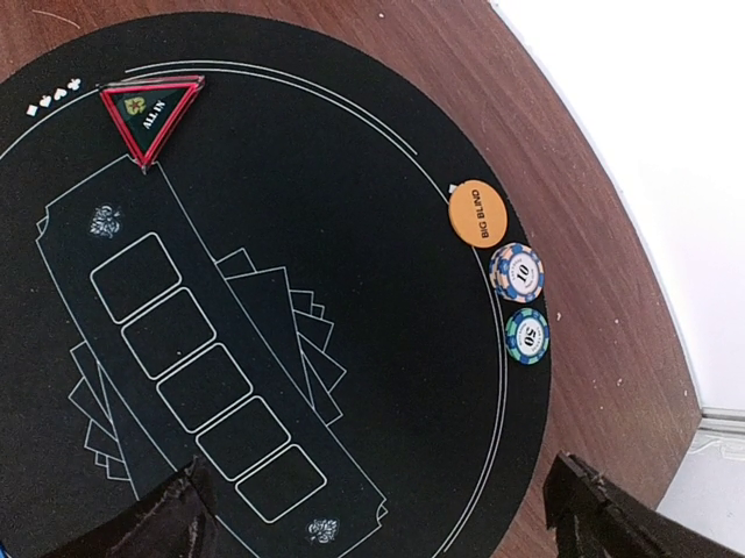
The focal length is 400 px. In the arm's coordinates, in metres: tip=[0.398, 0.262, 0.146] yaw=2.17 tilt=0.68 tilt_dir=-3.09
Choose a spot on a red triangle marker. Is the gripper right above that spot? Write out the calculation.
Red triangle marker: at (146, 109)
Going straight down, the gripper lands at: (294, 408)
Error right in the picture ≈ -0.098 m
Error up in the picture ≈ 0.169 m
Picture right, in the arm's axes = (cos(yaw), sin(yaw)) = (cos(2.17), sin(2.17)) = (-0.564, 0.826)
Picture up, in the arm's axes = (-sin(yaw), cos(yaw)) = (-0.826, -0.564)
Move = error right × picture right + error up × picture up = -0.098 × (-0.564, 0.826) + 0.169 × (-0.826, -0.564) = (-0.084, -0.176) m
New position = tip + move = (0.398, 0.262) + (-0.084, -0.176) = (0.314, 0.086) m
Length of the move = √((-0.084)² + (-0.176)²) = 0.195 m
Lined up (within 0.02 m)? 0.195 ≥ 0.02, so no
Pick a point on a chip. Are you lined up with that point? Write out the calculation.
Chip: at (526, 328)
Going straight down, the gripper lands at: (294, 408)
Error right in the picture ≈ 0.162 m
Error up in the picture ≈ 0.042 m
Picture right, in the arm's axes = (cos(yaw), sin(yaw)) = (cos(2.17), sin(2.17)) = (-0.564, 0.826)
Picture up, in the arm's axes = (-sin(yaw), cos(yaw)) = (-0.826, -0.564)
Move = error right × picture right + error up × picture up = 0.162 × (-0.564, 0.826) + 0.042 × (-0.826, -0.564) = (-0.126, 0.110) m
New position = tip + move = (0.398, 0.262) + (-0.126, 0.110) = (0.272, 0.372) m
Length of the move = √((-0.126)² + 0.110²) = 0.167 m
Lined up (within 0.02 m)? 0.167 ≥ 0.02, so no
